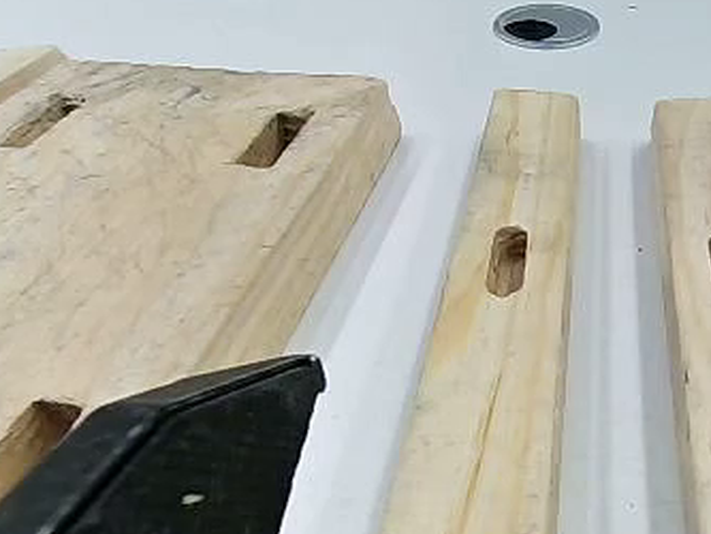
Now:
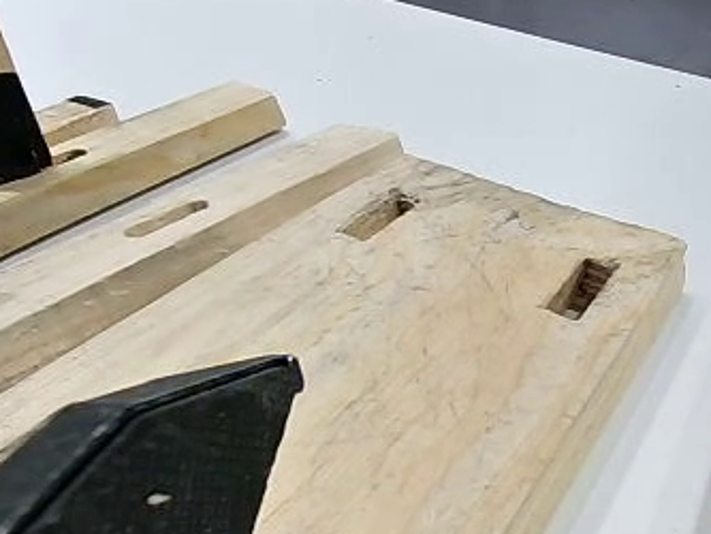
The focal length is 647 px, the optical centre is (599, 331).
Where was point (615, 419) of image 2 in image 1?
[343, 255]
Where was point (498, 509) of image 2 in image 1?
[194, 332]
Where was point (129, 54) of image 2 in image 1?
out of view
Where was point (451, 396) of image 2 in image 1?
[135, 256]
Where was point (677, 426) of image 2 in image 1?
[405, 246]
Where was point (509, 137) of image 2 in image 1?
[202, 34]
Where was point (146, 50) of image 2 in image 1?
out of view
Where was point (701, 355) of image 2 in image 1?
[426, 185]
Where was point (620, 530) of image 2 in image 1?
[355, 339]
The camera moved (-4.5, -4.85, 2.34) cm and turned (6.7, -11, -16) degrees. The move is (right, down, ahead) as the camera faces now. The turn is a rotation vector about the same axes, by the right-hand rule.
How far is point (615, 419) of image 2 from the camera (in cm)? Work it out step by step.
Match in image 1: (343, 255)
Lens distortion: small
Corrected for the turn = (343, 255) rotated by (-6.7, 11, 16) degrees = (497, 286)
Shift in y = 286 - 419 = -133 px
Pixels from centre = 286 - 331 = -45 px
Depth = (focal length * move down - pixels from centre * move ahead) / shift = (647 * (-4.85) - (-45) * 2.34) / (-133) = (-3137.95 - (-105.3)) / (-133) = -3032.65 / (-133) = 22.8 cm
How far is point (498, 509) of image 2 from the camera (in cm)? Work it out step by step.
Match in image 1: (194, 332)
Lens distortion: small
Corrected for the turn = (194, 332) rotated by (-6.7, 11, 16) degrees = (353, 318)
Shift in y = 318 - 509 = -191 px
Pixels from centre = 318 - 331 = -13 px
Depth = (focal length * move down - pixels from centre * move ahead) / shift = (647 * (-4.85) - (-13) * 2.34) / (-191) = (-3137.95 - (-30.42)) / (-191) = -3107.53 / (-191) = 16.3 cm
